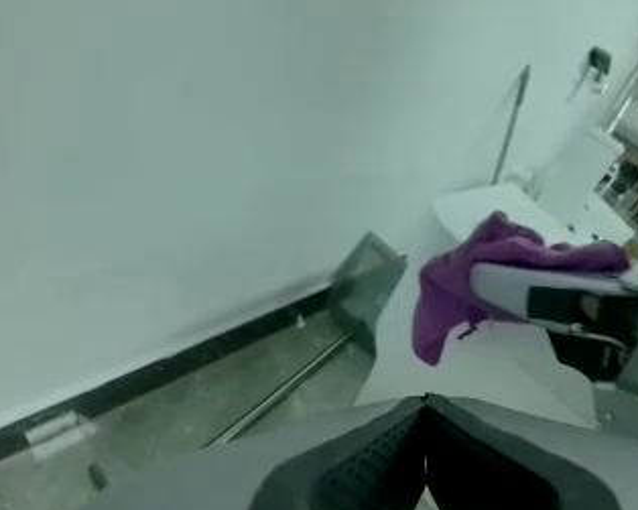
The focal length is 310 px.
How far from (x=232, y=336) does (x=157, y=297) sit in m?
0.216

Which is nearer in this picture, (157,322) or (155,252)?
(155,252)

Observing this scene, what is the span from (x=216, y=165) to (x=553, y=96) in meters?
1.322

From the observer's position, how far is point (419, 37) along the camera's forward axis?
1.330ft

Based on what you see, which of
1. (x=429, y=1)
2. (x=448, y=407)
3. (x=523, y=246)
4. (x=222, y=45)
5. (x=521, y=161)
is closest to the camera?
(x=448, y=407)

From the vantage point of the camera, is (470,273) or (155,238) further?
(155,238)

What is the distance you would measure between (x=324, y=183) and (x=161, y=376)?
0.471 meters

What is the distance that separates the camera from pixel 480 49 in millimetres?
502

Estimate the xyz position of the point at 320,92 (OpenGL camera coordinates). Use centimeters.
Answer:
(-0.7, 21.8, -39.3)

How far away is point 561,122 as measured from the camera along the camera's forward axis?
126.8 cm

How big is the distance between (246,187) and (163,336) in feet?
0.976

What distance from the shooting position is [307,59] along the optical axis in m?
0.346

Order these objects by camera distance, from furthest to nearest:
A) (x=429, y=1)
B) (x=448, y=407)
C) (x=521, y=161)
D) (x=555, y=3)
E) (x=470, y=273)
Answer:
(x=521, y=161), (x=555, y=3), (x=429, y=1), (x=470, y=273), (x=448, y=407)

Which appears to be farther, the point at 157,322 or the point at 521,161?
the point at 521,161

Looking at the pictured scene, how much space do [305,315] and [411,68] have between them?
2.032ft

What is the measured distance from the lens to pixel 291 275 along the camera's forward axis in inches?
26.44

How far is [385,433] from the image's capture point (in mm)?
83

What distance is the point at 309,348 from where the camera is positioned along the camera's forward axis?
0.754 metres

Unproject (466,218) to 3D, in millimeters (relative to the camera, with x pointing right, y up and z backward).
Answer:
(163, 42, -317)

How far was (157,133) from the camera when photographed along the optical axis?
312 millimetres

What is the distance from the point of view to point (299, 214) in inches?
21.77

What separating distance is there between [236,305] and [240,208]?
230mm

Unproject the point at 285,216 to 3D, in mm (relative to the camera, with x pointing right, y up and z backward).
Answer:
(-57, 65, -533)
